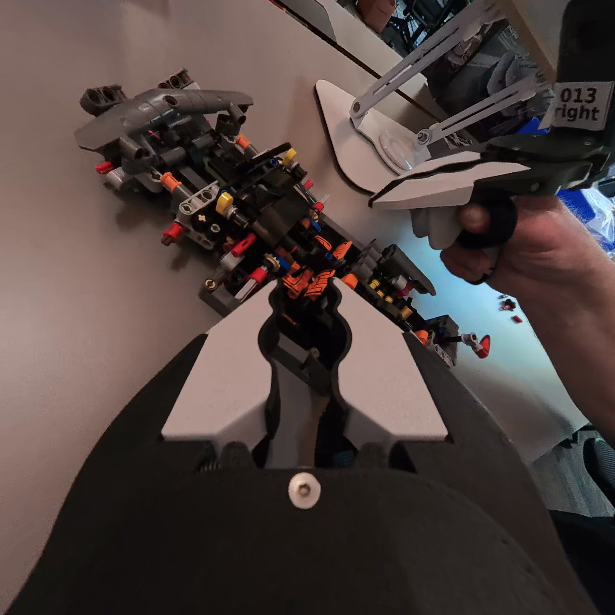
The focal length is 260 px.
Has pixel (376, 409) got more than 2.8 cm of space between it and the camera? Return JSON.
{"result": true}
Camera distance of pixel (423, 205)? Measure in cm. No need to be exact. Return JSON.
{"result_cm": 19}
From this vantage point, how far off is pixel (317, 22)? Measure in cm. No need to be exact. Return JSON.
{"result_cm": 40}
Pixel (423, 205) from pixel (542, 135), distance? Measure in cm. No need to be exact. Return JSON.
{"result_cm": 13}
How far away from the viewer does pixel (510, 91) sit? Measure in cm. No need to be exact. Return JSON.
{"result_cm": 31}
Could you estimate how far pixel (542, 135) is from the camera? Measure in cm. No need to be exact. Return JSON.
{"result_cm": 21}
Distance of pixel (82, 430) from the lens? Measure in cm. No need to be exact. Return JSON.
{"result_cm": 11}
Estimate depth: pixel (351, 162). Measure in cm. No need to be exact. Return JSON.
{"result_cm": 29}
